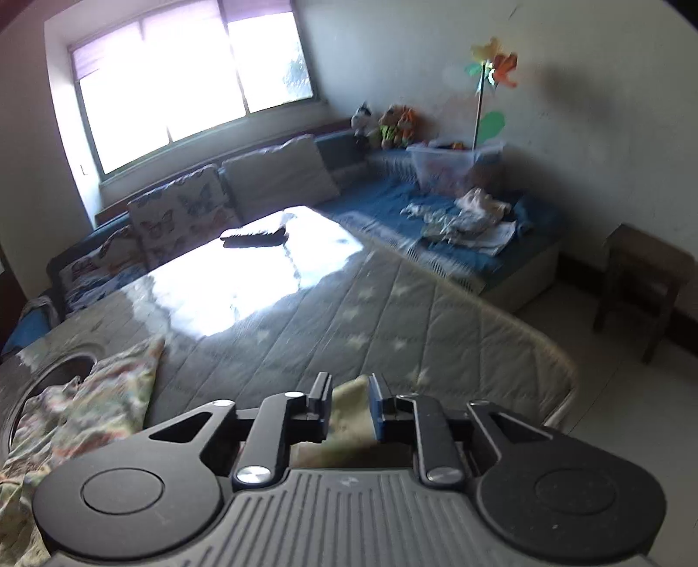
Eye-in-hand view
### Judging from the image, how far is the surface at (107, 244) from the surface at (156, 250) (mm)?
~343 mm.

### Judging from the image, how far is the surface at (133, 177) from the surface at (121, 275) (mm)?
~1096 mm.

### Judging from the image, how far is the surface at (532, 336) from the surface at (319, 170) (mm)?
~1857 mm.

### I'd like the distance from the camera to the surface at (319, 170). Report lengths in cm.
~188.1 cm.

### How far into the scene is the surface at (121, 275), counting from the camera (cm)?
~150.3 cm.

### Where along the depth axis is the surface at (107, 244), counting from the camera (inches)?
~59.4 in.

